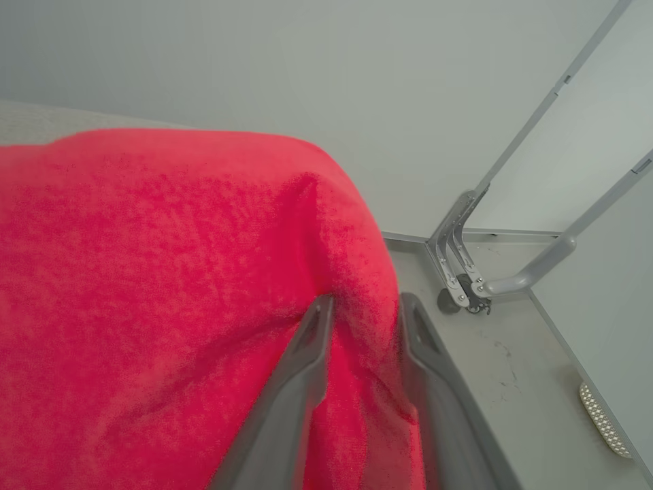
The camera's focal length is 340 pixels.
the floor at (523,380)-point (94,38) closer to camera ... Point (94,38).
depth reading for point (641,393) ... 490 mm.
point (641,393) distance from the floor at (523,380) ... 236 mm.
